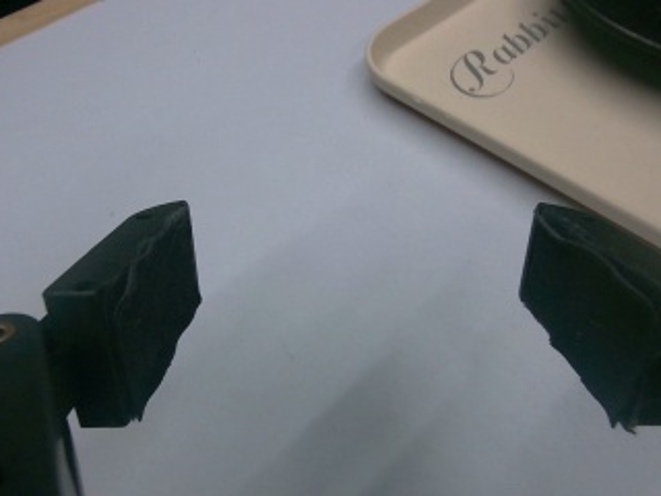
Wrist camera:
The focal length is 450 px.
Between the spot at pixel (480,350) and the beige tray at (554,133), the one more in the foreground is the spot at pixel (480,350).
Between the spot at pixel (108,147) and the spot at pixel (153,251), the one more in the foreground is the spot at pixel (153,251).
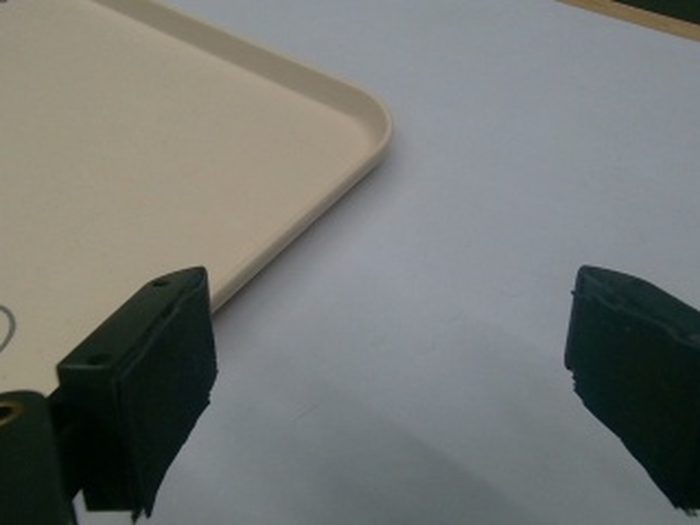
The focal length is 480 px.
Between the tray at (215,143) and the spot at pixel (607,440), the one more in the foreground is the spot at pixel (607,440).
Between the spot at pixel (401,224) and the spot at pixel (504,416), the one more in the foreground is the spot at pixel (504,416).
